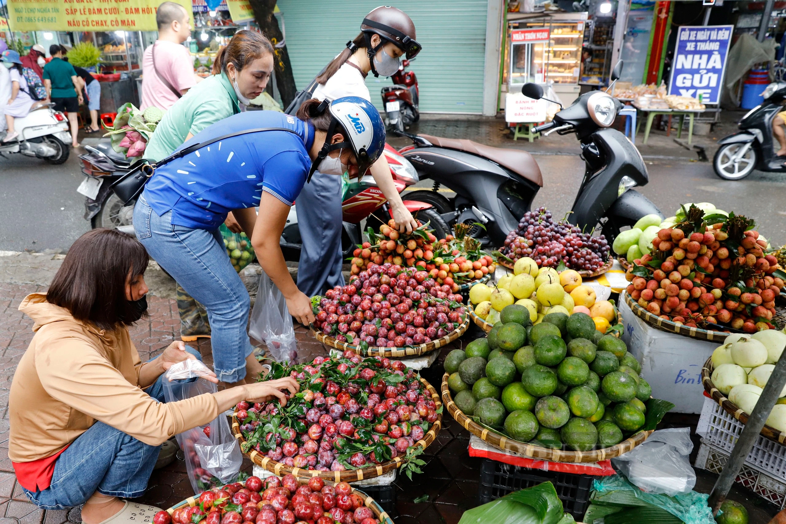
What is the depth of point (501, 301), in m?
2.998
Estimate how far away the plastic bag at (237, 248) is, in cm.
388.1
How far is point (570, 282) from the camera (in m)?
3.143
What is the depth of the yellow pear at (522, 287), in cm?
303.3
